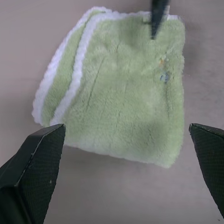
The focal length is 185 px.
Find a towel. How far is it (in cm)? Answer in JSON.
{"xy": [124, 102], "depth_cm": 15.4}
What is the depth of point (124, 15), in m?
0.192
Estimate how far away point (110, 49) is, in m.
0.178
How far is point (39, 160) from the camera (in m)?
0.069
